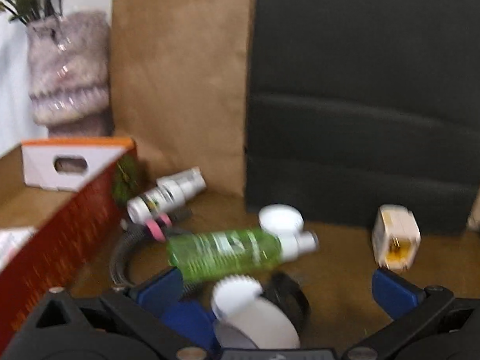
(1) If you pull the cardboard box at column 74, row 222 toward the centre of the photo, on which side of it are you, right or left?
Solution: Right.
(2) Would rotating the camera to the left push the cardboard box at column 74, row 222 further from the centre of view?
Solution: No.
